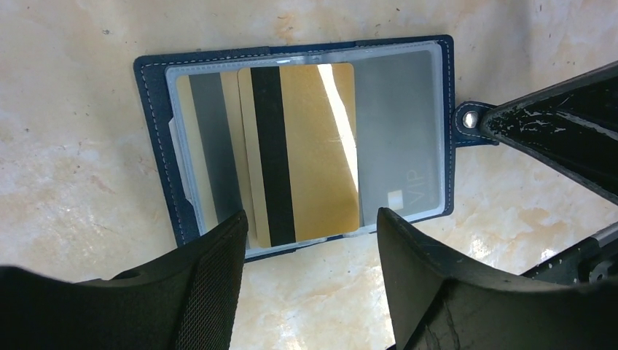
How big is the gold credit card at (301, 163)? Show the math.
Physical span ≈ 8.6 cm
Endpoints: (295, 66), (306, 239)
Apparent span = √((306 - 295)² + (239 - 66)²) = 173 px
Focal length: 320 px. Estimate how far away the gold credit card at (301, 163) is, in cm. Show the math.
Distance = focal length · physical span / apparent span = 320 · 8.6 / 173 = 15.9 cm
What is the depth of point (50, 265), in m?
0.141
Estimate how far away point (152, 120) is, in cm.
14.0
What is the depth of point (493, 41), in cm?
18.3
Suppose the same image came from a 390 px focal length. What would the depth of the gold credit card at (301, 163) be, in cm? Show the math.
Distance = focal length · physical span / apparent span = 390 · 8.6 / 173 = 19.4 cm
